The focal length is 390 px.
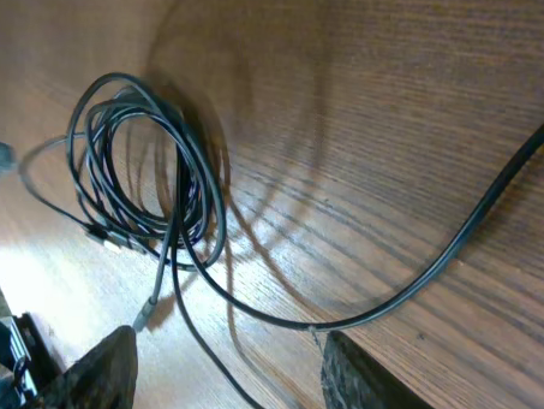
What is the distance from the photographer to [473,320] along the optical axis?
135 mm

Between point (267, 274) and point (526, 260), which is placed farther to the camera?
point (267, 274)

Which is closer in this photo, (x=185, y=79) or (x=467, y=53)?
(x=467, y=53)

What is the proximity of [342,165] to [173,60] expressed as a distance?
140mm

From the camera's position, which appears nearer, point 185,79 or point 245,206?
point 245,206

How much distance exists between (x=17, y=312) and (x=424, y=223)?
0.648 m

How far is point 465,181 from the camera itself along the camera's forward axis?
0.438 feet

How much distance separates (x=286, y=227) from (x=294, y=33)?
0.088 metres

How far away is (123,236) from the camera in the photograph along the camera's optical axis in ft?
0.946

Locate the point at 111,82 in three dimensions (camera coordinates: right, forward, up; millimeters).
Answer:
(-128, 297, 97)

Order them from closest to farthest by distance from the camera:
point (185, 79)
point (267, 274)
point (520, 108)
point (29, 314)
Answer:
point (520, 108)
point (267, 274)
point (185, 79)
point (29, 314)

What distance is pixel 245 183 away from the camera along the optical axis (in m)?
0.204

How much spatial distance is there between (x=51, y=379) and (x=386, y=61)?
0.515 m

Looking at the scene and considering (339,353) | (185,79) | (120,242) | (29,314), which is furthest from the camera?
(29,314)

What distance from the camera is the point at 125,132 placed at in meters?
0.291

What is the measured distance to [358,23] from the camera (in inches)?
6.08

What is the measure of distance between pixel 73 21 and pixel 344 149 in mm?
322

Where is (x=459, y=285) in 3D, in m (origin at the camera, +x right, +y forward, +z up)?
(0.062, 0.137, -0.027)

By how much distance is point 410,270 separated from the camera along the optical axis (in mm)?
148

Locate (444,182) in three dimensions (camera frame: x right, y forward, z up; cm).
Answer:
(5.8, 13.8, 0.7)

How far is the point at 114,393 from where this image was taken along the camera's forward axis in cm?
7.5

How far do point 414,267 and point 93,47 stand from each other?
31.3 cm

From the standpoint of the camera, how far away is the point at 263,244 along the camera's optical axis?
0.651ft
